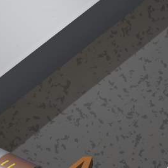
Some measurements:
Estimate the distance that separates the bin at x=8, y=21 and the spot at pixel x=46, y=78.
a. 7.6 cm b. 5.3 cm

a

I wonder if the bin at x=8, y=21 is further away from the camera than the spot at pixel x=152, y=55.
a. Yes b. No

a

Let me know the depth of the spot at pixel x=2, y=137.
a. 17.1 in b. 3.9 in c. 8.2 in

c

